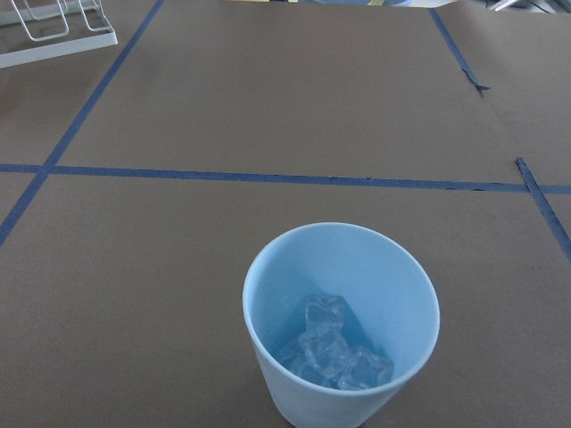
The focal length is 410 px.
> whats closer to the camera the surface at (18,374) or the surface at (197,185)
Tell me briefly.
The surface at (18,374), it seems.
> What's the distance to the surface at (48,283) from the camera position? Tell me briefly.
26.6 centimeters from the camera.
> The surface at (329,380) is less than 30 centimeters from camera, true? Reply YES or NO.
YES
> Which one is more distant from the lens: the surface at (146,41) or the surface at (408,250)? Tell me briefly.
Looks like the surface at (146,41).
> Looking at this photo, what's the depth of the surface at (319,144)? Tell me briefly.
Somewhere near 37.4 centimeters.
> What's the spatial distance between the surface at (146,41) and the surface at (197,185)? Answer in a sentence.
I get 28.5 centimeters.
